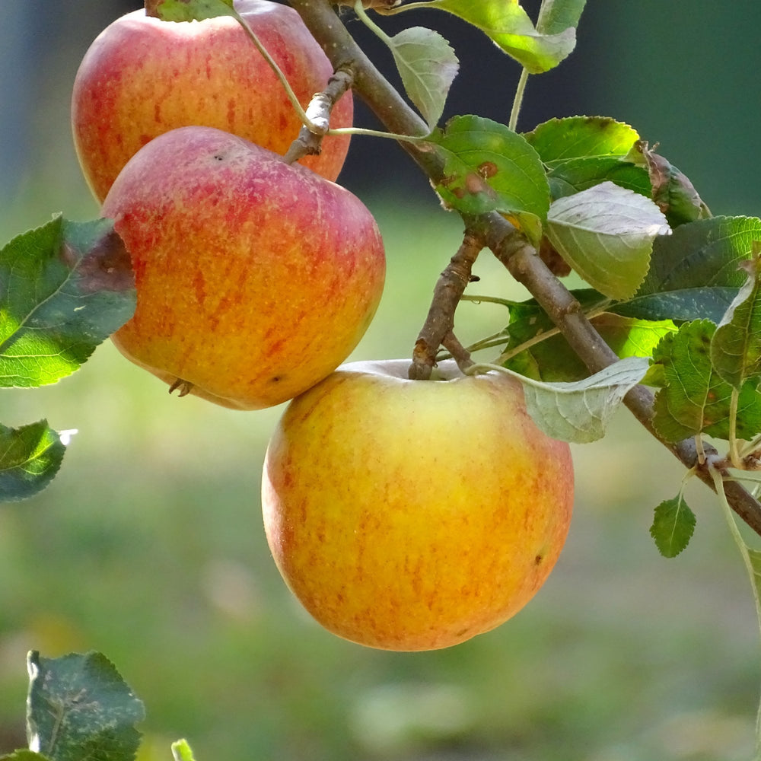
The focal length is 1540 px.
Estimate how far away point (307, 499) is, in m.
0.38
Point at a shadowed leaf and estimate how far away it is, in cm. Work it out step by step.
Location: (607, 237)
Edges: (560, 199), (647, 270)
Size in pixels = √((647 − 560)² + (270 − 199)²) = 112 px
True size ≈ 2.7 cm
Distance = focal length × true size / size in pixels = 1540 × 2.7 / 112 = 37.1 cm
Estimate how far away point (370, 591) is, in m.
0.38
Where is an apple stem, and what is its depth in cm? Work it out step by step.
Location: (446, 312)
Edges: (425, 379), (472, 231)
Size in pixels = √((472 − 425)² + (379 − 231)²) = 155 px
True size ≈ 3.9 cm
Distance = focal length × true size / size in pixels = 1540 × 3.9 / 155 = 38.7 cm
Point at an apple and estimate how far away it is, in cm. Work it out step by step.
Location: (415, 504)
Edges: (262, 493), (570, 516)
Size in pixels = √((570 − 262)² + (516 − 493)²) = 309 px
True size ≈ 7.6 cm
Distance = focal length × true size / size in pixels = 1540 × 7.6 / 309 = 37.9 cm
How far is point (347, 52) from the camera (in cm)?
37.8
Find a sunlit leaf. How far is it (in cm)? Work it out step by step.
Location: (582, 401)
Edges: (533, 419), (646, 370)
Size in pixels = √((646 − 533)² + (419 − 370)²) = 123 px
True size ≈ 2.6 cm
Distance = focal length × true size / size in pixels = 1540 × 2.6 / 123 = 32.6 cm
